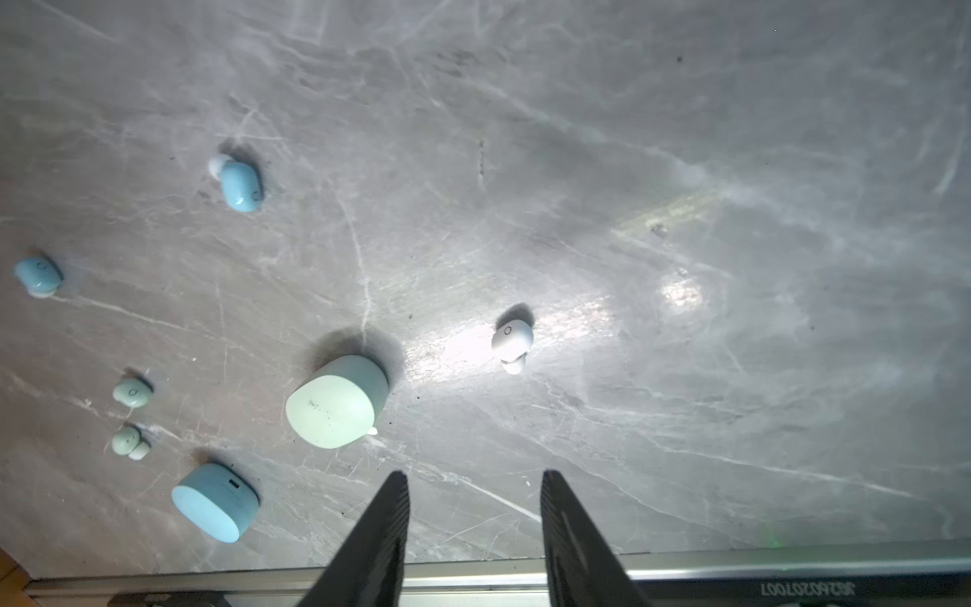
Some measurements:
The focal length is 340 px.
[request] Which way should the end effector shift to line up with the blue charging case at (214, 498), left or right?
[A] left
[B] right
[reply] A
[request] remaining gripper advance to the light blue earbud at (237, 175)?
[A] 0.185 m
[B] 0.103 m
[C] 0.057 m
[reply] B
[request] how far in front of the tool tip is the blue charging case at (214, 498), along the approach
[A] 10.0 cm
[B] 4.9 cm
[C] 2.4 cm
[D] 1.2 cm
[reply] A
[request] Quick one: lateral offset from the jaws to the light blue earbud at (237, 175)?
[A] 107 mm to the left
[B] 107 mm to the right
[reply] A
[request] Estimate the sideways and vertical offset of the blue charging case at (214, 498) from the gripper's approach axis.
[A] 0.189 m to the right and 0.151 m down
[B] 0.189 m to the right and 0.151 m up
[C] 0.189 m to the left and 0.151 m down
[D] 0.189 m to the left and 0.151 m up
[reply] C
